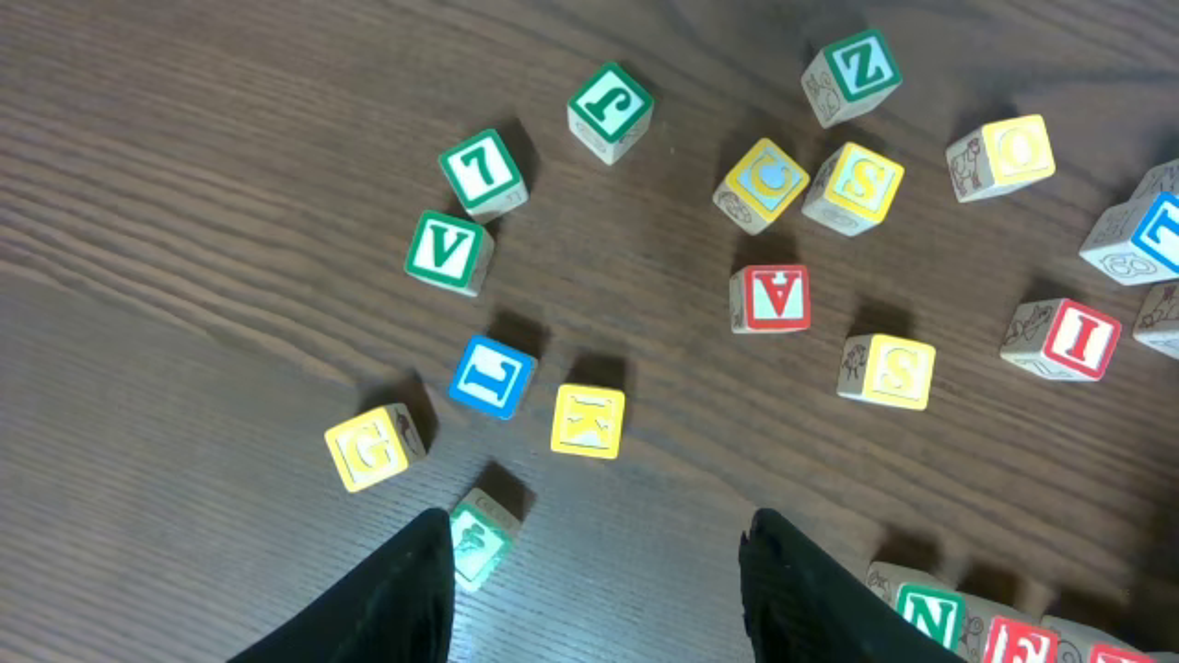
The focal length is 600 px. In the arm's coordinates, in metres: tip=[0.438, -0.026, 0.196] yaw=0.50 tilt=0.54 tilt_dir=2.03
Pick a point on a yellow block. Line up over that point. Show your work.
Yellow block: at (586, 420)
Spot straight below the gripper: (580, 442)
Offset right in the image ≈ 0.002 m
Offset up in the image ≈ 0.009 m
Image right, in the arm's axes = (cos(yaw), sin(yaw)) = (cos(0.50), sin(0.50)) = (0.878, 0.479)
Image up, in the arm's axes = (-sin(yaw), cos(yaw)) = (-0.479, 0.878)
Move = offset right · image right + offset up · image up = 0.002 · (0.878, 0.479) + 0.009 · (-0.479, 0.878) = (-0.003, 0.009) m
Goal = tip + move = (0.438, -0.026) + (-0.003, 0.009) = (0.435, -0.017) m
Length of the move = √((-0.003)² + 0.009²) = 0.009 m
Lined up before the move (within 0.02 m)? 0.009 < 0.02, so yes
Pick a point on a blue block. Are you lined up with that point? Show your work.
Blue block: at (492, 376)
Spot straight below the gripper: (580, 442)
Offset right in the image ≈ -0.040 m
Offset up in the image ≈ 0.029 m
Image right, in the arm's axes = (cos(yaw), sin(yaw)) = (cos(0.50), sin(0.50)) = (0.878, 0.479)
Image up, in the arm's axes = (-sin(yaw), cos(yaw)) = (-0.479, 0.878)
Move = offset right · image right + offset up · image up = -0.040 · (0.878, 0.479) + 0.029 · (-0.479, 0.878) = (-0.049, 0.006) m
Goal = tip + move = (0.438, -0.026) + (-0.049, 0.006) = (0.389, -0.020) m
Length of the move = √((-0.049)² + 0.006²) = 0.049 m
Lined up (within 0.02 m)? 0.049 ≥ 0.02, so no
